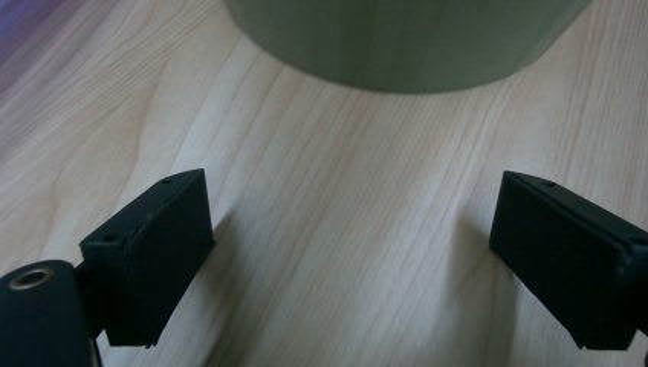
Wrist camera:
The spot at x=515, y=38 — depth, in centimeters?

10.6 cm

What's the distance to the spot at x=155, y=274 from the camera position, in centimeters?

6.5 cm

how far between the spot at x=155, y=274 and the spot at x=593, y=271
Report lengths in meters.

0.084 m

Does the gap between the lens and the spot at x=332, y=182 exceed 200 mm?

No

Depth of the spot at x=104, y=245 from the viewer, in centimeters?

5.6 cm

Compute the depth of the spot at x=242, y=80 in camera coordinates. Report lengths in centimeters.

12.6 cm

